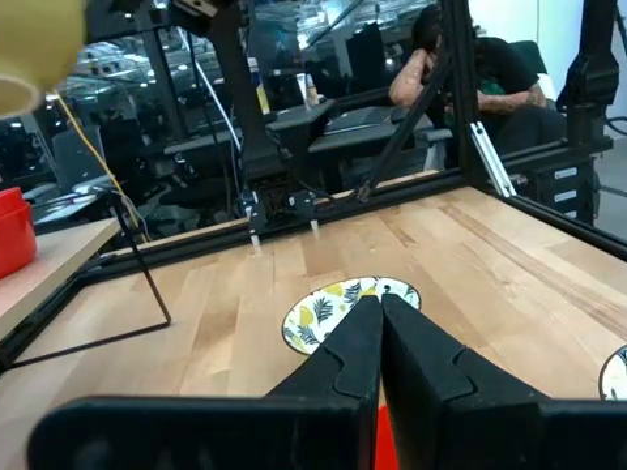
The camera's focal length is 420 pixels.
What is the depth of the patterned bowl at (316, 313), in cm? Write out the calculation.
Actual size: about 12.2 cm
Edge pixels: (282, 334), (406, 283)
Apparent size = sqrt((406 - 282)^2 + (334 - 283)^2) = 134 px
Depth = focal length * actual size / apparent size = 420 * 12.2 / 134 = 38.2 cm
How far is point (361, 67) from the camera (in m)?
2.321
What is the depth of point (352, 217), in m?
0.770
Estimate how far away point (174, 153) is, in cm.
124.4
